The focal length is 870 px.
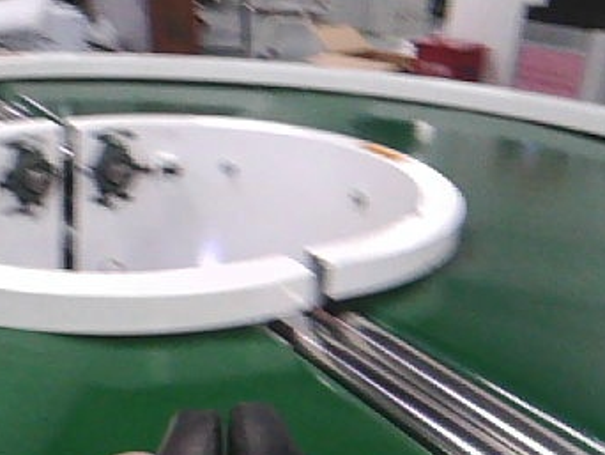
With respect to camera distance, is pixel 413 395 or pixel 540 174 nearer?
pixel 413 395

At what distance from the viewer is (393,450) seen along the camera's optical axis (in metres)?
0.539

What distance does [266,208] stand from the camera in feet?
3.844

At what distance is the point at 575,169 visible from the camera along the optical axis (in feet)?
4.056

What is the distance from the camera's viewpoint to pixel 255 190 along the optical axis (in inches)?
46.35

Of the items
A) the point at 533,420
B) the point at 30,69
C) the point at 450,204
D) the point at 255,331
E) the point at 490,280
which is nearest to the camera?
the point at 533,420

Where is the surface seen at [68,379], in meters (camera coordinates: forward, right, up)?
(0.577, -0.157, -0.103)

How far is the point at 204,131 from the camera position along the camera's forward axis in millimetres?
1180

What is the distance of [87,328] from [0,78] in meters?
1.072

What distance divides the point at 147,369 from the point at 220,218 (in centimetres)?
59.9

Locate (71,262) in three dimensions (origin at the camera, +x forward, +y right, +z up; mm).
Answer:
(1168, -313, -48)

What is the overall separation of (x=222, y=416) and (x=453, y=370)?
18.8 cm

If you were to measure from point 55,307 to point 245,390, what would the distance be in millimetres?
154

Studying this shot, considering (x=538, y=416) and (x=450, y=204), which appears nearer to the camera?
(x=538, y=416)

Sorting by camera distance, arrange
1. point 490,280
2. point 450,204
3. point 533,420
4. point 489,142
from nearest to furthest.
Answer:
1. point 533,420
2. point 490,280
3. point 450,204
4. point 489,142

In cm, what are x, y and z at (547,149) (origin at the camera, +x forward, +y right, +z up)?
(134.4, 35.9, 11.4)

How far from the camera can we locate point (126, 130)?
115.2cm

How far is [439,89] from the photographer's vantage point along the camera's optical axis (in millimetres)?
1628

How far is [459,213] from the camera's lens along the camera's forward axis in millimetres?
871

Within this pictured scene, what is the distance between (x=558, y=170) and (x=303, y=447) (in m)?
0.795

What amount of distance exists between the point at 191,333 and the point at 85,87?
1.033 meters

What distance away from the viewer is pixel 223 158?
1182 millimetres

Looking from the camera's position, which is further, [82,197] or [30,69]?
[30,69]
